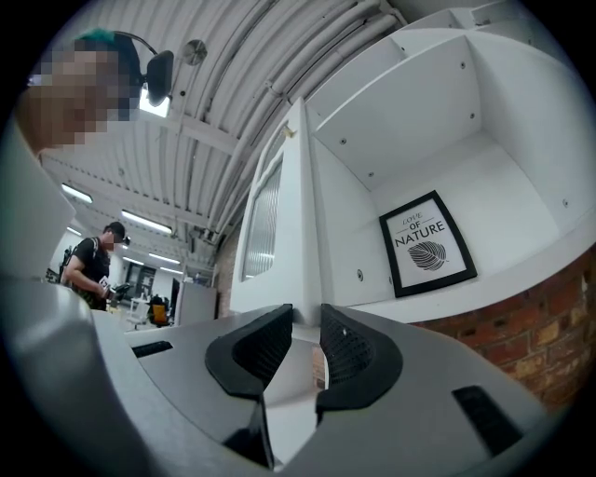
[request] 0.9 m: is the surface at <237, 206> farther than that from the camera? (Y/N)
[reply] Y
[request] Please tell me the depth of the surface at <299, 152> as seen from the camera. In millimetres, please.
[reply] I'd estimate 183 mm.
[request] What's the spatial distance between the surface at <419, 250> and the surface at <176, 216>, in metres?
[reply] Estimated: 3.383 m.
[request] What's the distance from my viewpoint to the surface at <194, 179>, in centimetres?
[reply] It's roughly 175.6 cm from the lens.
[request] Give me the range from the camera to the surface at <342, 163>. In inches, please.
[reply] Somewhere near 11.8 in.
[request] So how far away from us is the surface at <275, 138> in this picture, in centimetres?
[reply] About 47.2 cm.
